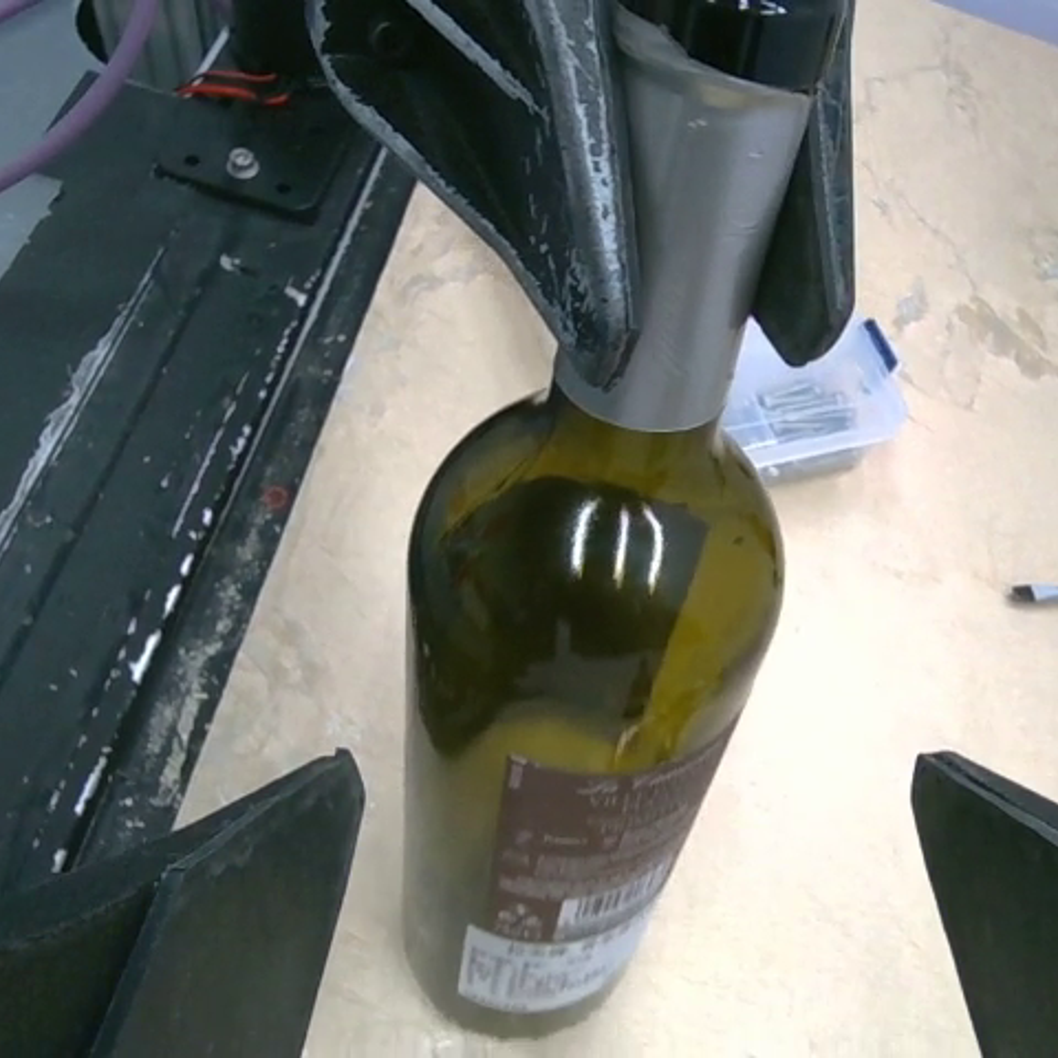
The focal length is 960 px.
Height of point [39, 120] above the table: 0 centimeters.
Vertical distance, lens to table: 35 centimeters.
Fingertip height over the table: 20 centimeters.
